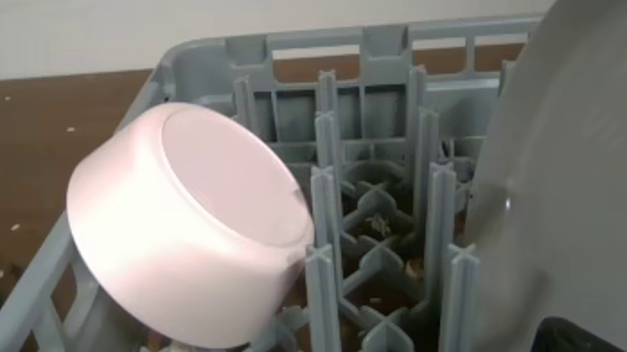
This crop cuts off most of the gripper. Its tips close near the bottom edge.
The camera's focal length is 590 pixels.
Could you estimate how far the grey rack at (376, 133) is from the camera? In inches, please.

17.2 inches

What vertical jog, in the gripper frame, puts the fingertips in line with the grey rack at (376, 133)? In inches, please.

down 4.4 inches

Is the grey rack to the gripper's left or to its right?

right

